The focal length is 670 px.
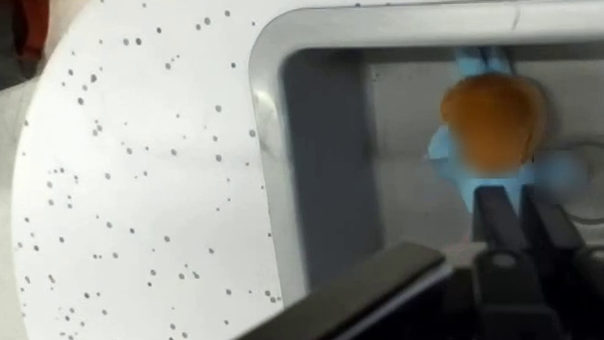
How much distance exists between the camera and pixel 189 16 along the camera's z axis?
28.6 cm

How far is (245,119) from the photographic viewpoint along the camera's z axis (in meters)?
0.292

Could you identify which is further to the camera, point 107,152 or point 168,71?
point 107,152

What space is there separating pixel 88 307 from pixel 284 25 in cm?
20.2

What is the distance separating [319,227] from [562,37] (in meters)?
0.143

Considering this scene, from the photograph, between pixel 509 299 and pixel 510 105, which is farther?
pixel 510 105

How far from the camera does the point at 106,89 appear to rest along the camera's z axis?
32.0 cm

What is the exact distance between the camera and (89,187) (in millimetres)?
347

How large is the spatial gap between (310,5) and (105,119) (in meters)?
0.123

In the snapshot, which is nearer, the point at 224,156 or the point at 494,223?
the point at 494,223

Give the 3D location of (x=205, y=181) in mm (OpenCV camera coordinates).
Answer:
(-42, 5, 313)

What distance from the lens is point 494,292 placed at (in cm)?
10.7

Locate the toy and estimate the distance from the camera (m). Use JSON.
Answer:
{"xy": [490, 123], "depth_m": 0.265}

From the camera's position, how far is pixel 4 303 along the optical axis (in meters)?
1.348

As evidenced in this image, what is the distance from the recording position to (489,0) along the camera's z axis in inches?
8.76

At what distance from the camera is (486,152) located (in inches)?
10.55

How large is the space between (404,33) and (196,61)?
0.097 m

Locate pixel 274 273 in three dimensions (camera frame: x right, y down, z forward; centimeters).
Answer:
(-1.2, 4.7, 31.4)
